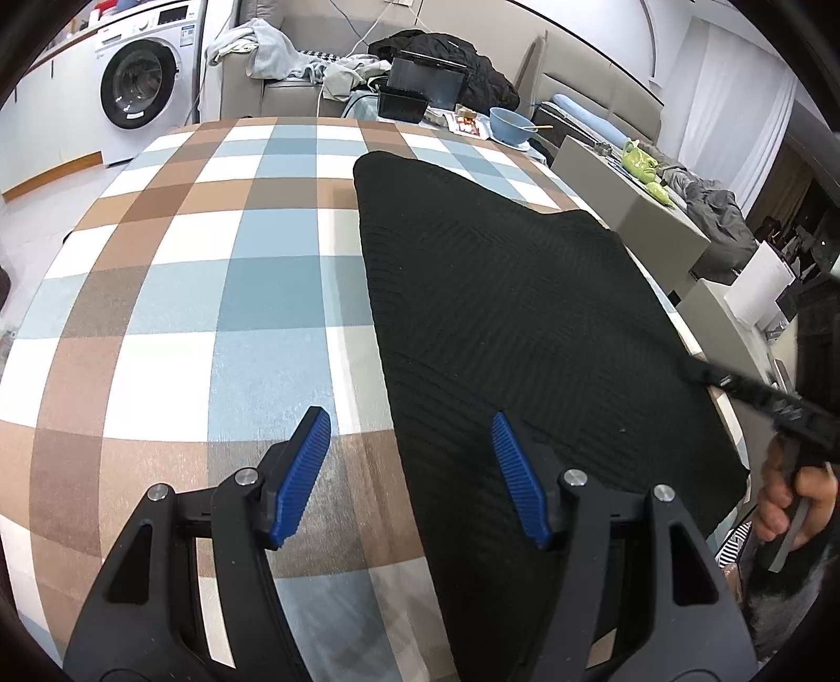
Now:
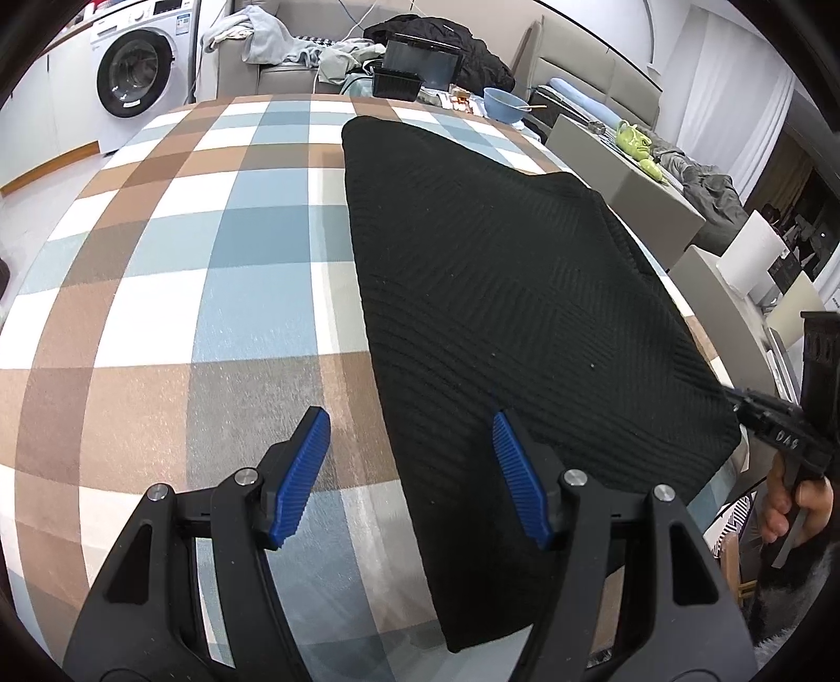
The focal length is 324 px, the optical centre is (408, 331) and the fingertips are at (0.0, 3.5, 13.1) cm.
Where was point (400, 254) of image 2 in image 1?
[422, 327]
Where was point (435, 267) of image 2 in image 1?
[459, 342]
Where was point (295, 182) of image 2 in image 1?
[304, 225]
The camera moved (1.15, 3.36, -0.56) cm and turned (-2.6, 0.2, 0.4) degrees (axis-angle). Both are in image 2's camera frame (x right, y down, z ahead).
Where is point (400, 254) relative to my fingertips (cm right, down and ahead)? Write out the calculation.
In image 1: (422, 327)
Lens distortion: small
With the camera's turn undone = (422, 327) rotated by (2.6, -0.2, -0.4) degrees = (421, 312)
Disparity in y = 312 - 254 = 58 px
Pixels from centre = 312 - 331 = -19 px
Depth = (focal length × move down - pixels from centre × move ahead) / disparity = (324 × 3.36 - (-19) × (-0.56)) / 58 = (1088.64 - 10.64) / 58 = 1078 / 58 = 18.6 cm
Right of the camera = (x - centre x) × depth / focal length = (400 - 408) × 18.6 / 324 = -0.5 cm
Down from the camera = (y - centre y) × depth / focal length = (254 - 331) × 18.6 / 324 = -4.4 cm
Offset = (right, down, depth) - fingertips = (-0.5, -4.4, 18.6) - (0.0, 3.5, 13.1) = (-0.5, -7.9, 5.5) cm
Would closing now pinch that exact spot? no
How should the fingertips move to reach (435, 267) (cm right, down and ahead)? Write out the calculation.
In image 1: (459, 342)
Lens distortion: small
With the camera's turn undone = (459, 342) rotated by (2.6, -0.2, -0.4) degrees = (458, 327)
Disparity in y = 327 - 267 = 60 px
Pixels from centre = 327 - 331 = -4 px
Depth = (focal length × move down - pixels from centre × move ahead) / disparity = (324 × 3.36 - (-4) × (-0.56)) / 60 = (1088.64 - 2.24) / 60 = 1086.4 / 60 = 18.1 cm
Right of the camera = (x - centre x) × depth / focal length = (435 - 408) × 18.1 / 324 = 1.5 cm
Down from the camera = (y - centre y) × depth / focal length = (267 - 331) × 18.1 / 324 = -3.6 cm
Offset = (right, down, depth) - fingertips = (1.5, -3.6, 18.1) - (0.0, 3.5, 13.1) = (1.5, -7.1, 5.0) cm
Would closing now pinch that exact spot? no
